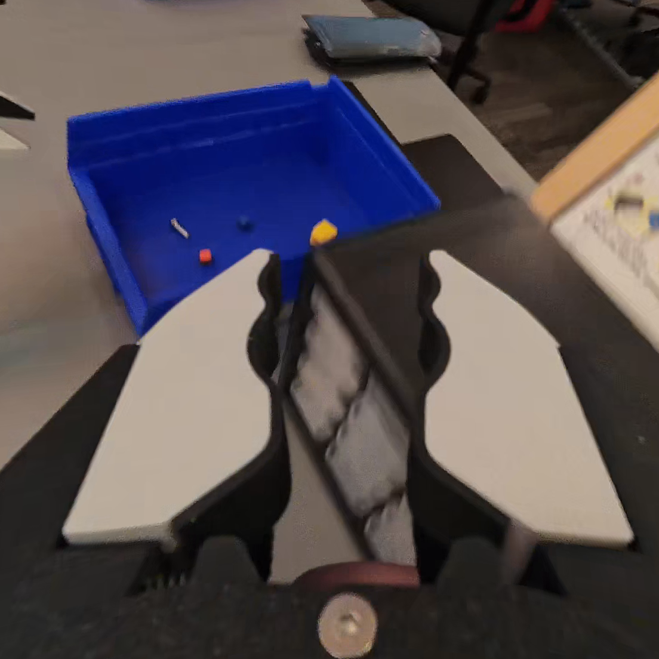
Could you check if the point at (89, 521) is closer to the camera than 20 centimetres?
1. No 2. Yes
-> 2
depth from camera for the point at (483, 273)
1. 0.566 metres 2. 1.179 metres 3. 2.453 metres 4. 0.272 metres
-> 4
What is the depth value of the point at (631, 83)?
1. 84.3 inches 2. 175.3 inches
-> 1
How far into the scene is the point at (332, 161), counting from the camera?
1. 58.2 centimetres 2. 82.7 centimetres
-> 1
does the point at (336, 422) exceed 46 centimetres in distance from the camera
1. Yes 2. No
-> 2
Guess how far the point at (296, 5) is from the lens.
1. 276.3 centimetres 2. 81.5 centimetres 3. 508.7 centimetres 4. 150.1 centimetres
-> 2
